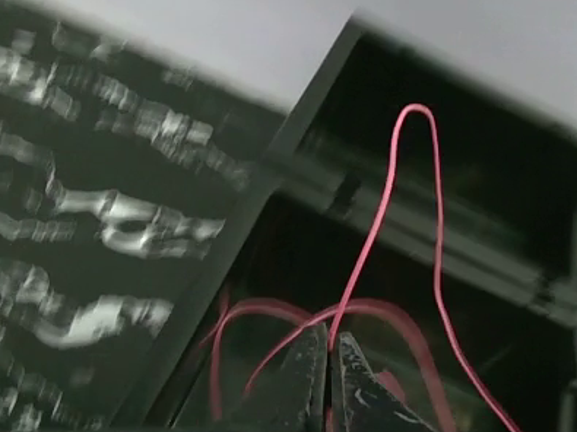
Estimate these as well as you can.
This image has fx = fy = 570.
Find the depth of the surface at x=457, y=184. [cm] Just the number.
33.9
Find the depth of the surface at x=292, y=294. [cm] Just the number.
26.1
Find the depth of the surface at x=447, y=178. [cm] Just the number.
33.8
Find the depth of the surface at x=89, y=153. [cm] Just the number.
30.8
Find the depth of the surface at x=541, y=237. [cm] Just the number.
33.3
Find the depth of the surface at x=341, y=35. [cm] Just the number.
29.1
